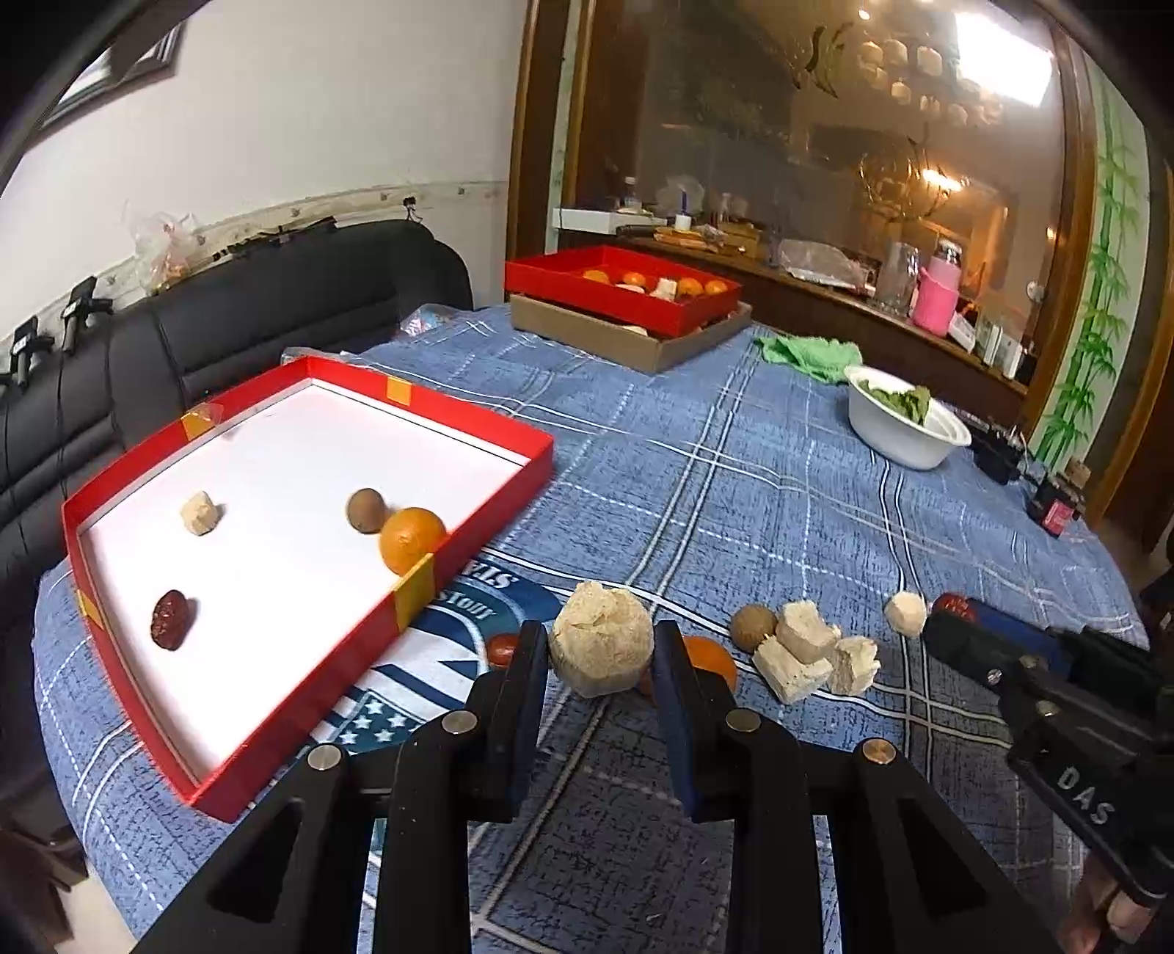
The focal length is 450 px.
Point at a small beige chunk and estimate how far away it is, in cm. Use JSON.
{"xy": [601, 637], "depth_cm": 11.2}
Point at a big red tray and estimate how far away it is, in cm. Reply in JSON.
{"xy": [299, 604], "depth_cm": 17.6}
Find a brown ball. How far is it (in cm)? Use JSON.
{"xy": [365, 508], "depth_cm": 20.7}
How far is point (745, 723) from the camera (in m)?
0.07
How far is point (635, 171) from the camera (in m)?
1.04
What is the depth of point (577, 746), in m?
0.15
